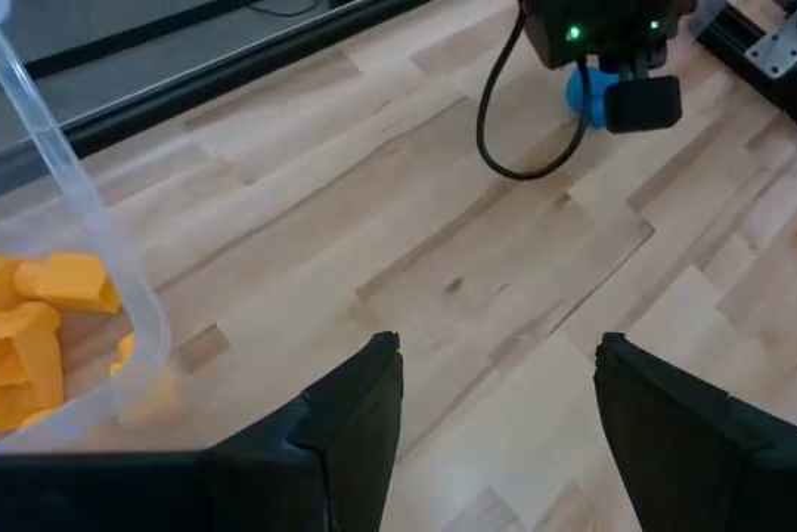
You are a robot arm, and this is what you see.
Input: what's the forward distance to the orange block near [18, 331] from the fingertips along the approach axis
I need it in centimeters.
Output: 15.9 cm
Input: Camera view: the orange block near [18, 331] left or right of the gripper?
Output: left
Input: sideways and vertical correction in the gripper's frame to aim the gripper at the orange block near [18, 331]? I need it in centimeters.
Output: left by 27.6 cm, down by 7.7 cm
